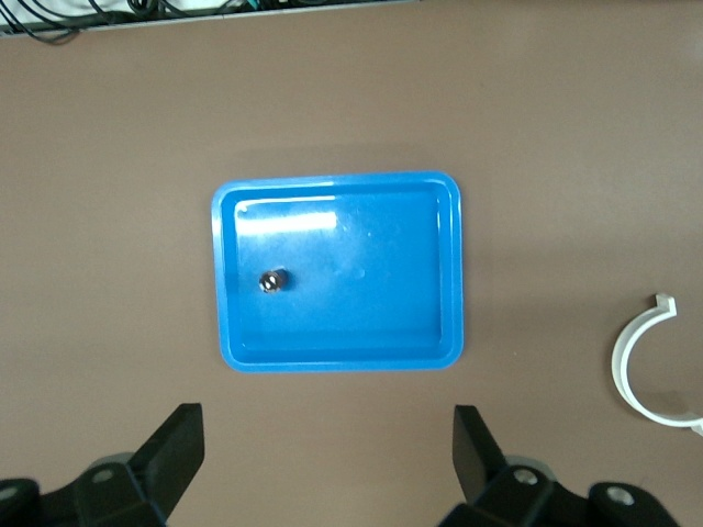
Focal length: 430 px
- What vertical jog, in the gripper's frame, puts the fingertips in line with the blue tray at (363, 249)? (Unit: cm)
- 5.0 cm up.
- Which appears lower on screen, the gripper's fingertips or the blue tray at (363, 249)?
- The gripper's fingertips.
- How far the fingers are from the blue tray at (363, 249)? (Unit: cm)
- 43.9 cm.
